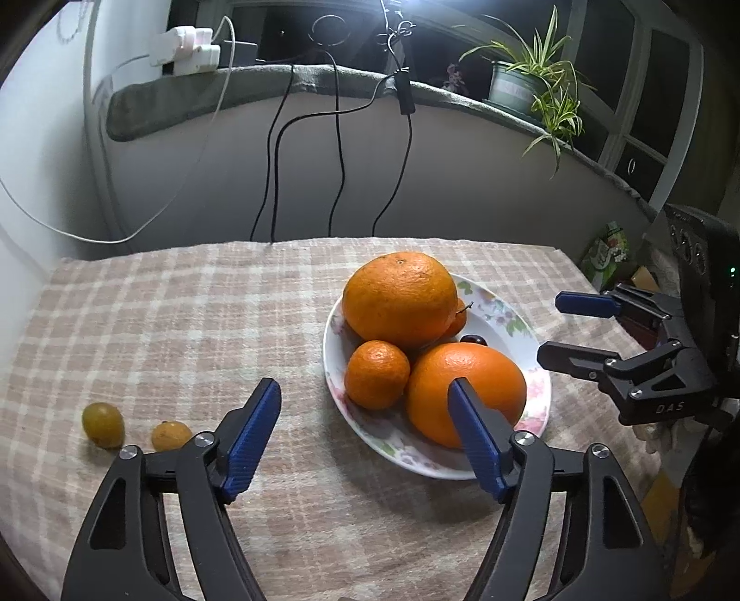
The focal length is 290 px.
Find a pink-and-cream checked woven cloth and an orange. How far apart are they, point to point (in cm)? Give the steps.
Pink-and-cream checked woven cloth: pixel (163, 334), depth ≈ 19.0 cm
Orange: pixel (376, 376), depth ≈ 14.3 cm
Offset in the image plane ≈ 17.2 cm
Depth offset = 19.0 − 14.3 = 4.7 cm
Straight-line distance = √(offset in the image plane² + depth offset²) = √(17.2² + 4.7²) = 17.8 cm
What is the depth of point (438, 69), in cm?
79.7
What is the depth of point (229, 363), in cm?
18.9
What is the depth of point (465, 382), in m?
0.109
